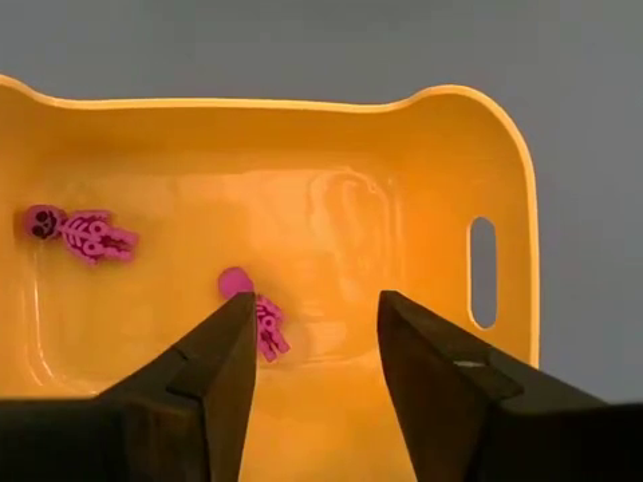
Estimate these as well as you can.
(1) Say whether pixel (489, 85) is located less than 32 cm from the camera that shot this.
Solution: yes
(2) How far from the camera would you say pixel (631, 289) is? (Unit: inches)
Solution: It's about 8.0 in away.
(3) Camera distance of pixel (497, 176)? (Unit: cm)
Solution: 12.5 cm.
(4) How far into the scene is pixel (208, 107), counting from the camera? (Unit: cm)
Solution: Roughly 11.6 cm from the viewpoint.
